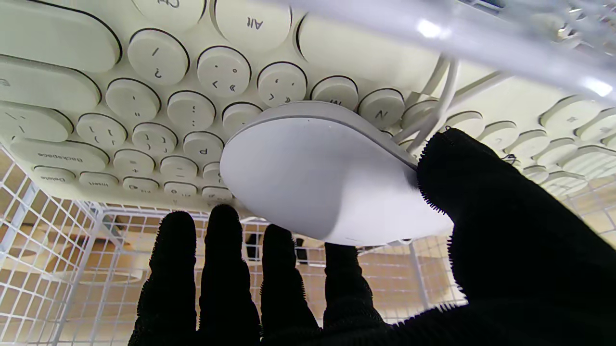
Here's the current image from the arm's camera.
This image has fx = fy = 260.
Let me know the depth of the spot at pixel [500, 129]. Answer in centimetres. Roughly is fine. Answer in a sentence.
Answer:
The spot at pixel [500, 129] appears at a camera distance of 11 cm.
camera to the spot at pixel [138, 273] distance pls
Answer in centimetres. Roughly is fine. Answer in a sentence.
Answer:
From the lens, the spot at pixel [138, 273] is about 39 cm away.
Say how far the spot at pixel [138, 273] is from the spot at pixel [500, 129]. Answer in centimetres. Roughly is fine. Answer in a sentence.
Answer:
Measured point to point, the spot at pixel [138, 273] and the spot at pixel [500, 129] are 46 cm apart.
